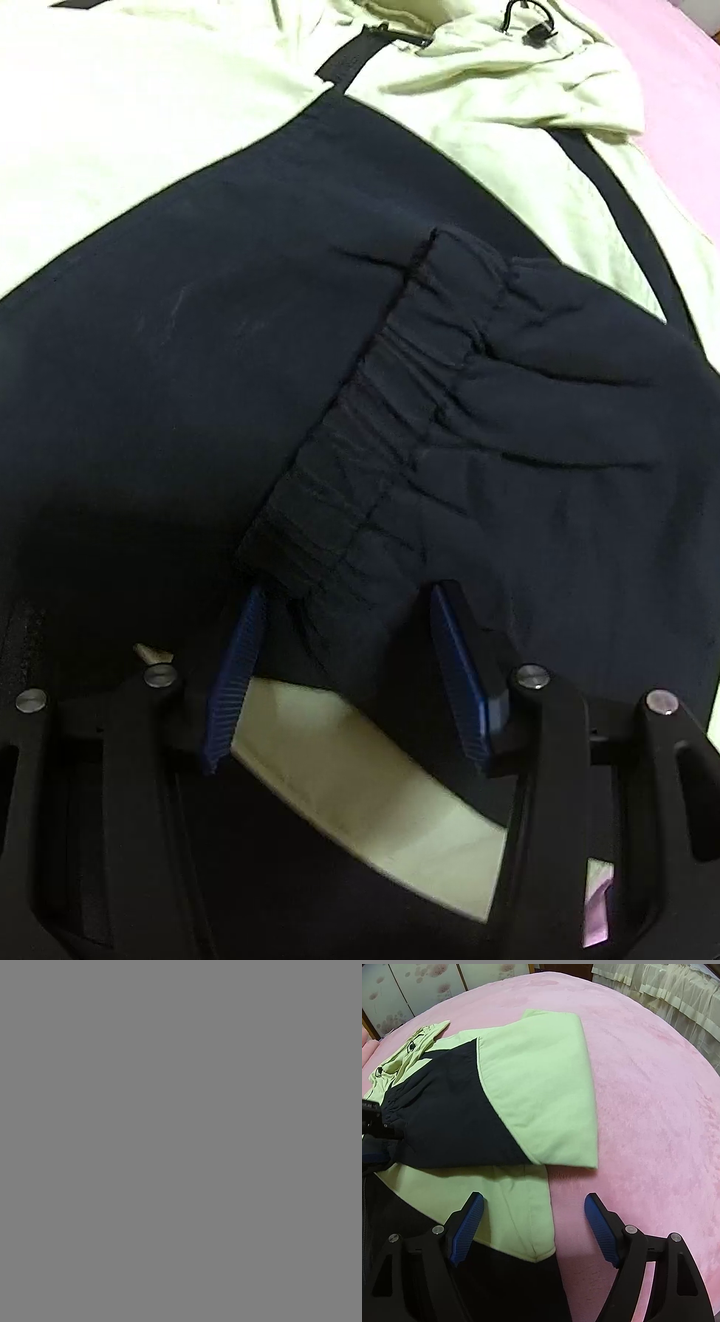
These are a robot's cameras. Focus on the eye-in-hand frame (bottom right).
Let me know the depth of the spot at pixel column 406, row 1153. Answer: Around 126 mm.
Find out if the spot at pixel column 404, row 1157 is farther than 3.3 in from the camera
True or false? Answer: True
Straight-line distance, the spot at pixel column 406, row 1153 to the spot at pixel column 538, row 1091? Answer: ~136 mm
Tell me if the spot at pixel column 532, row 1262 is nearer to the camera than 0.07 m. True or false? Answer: False
